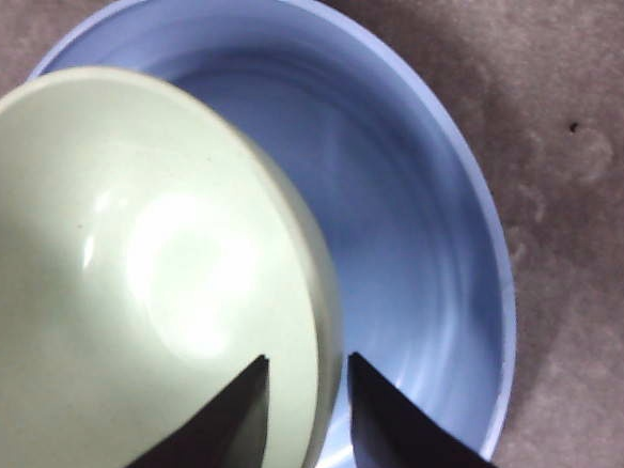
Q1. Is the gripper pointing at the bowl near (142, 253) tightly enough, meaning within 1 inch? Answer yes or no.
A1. no

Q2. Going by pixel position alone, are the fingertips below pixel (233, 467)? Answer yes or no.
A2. no

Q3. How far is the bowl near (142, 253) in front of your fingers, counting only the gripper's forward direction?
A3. 6.2 centimeters

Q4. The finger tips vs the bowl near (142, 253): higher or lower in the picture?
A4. lower

